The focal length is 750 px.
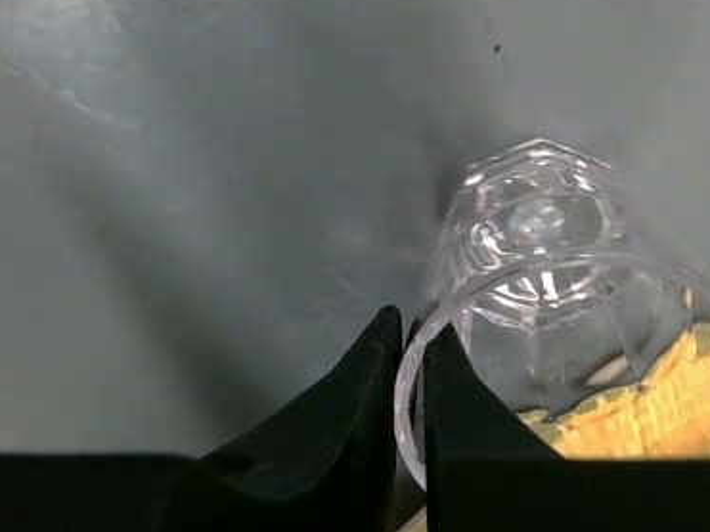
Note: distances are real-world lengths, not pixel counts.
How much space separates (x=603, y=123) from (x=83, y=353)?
13.8 centimetres

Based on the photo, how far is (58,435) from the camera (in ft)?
0.64

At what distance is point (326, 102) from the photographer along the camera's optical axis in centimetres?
17.1

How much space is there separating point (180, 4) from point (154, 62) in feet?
0.04

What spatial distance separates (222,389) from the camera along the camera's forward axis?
19.7cm

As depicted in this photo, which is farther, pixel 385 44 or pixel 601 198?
pixel 601 198

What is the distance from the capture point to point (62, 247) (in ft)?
0.57

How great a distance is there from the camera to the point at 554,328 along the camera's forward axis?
202 mm

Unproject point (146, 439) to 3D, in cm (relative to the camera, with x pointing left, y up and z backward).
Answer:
(5.2, -4.3, -19.9)

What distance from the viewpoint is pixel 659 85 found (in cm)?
18.1

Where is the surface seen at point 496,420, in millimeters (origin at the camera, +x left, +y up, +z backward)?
(-17, -18, -88)

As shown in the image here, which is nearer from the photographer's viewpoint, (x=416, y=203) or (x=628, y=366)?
(x=416, y=203)

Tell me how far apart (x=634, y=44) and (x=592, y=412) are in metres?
0.10

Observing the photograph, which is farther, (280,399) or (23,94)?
(280,399)

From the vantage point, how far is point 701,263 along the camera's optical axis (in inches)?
8.04

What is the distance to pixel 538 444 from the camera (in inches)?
3.32

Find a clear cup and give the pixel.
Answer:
(571, 289)

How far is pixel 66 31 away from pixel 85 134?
0.02 m
